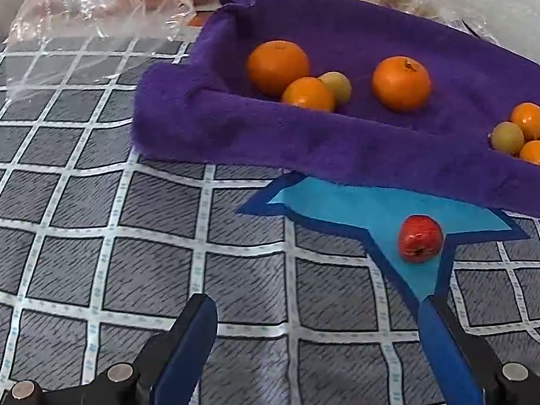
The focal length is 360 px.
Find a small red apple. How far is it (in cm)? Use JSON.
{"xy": [420, 239], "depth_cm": 16.7}
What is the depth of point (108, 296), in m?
0.129
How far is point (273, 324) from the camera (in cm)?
14.0
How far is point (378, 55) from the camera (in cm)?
30.4
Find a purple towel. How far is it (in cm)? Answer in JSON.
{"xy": [442, 163], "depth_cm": 19.2}
